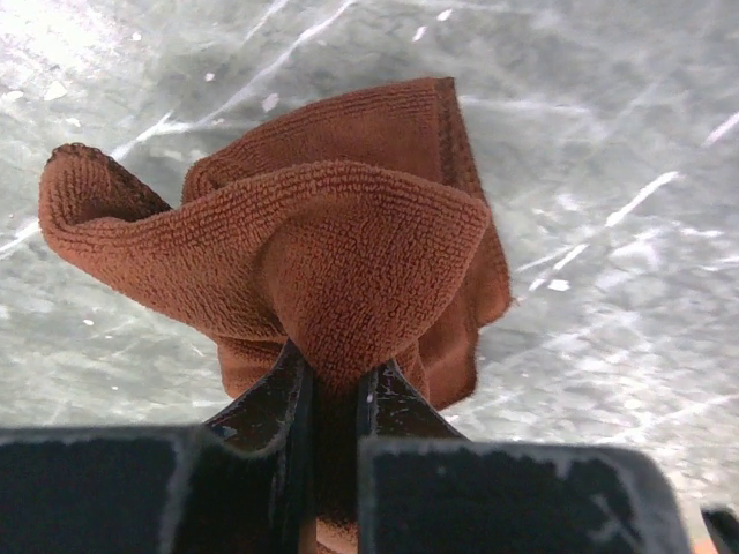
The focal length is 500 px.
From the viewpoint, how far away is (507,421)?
284 millimetres

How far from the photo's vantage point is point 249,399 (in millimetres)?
90

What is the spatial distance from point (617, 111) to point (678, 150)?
0.107 ft

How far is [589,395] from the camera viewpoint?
27.4 centimetres

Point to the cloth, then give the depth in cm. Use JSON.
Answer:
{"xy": [343, 231], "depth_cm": 11.1}

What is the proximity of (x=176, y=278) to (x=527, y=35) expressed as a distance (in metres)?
0.128

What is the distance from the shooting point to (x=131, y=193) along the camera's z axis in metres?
0.140

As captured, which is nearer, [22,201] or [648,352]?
[22,201]

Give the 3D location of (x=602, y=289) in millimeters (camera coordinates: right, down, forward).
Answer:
(106, 6, 226)

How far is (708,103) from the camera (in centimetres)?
17.4

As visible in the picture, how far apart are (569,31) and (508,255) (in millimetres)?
87

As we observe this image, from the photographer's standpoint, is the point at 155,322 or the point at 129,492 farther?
the point at 155,322

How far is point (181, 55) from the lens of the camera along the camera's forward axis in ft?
0.503

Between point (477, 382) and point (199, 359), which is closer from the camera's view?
point (199, 359)

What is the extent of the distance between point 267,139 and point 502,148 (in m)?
0.085

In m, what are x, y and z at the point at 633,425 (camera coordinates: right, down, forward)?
(0.157, 0.088, 0.295)

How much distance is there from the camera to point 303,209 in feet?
0.363

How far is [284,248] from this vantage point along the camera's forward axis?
0.113 meters
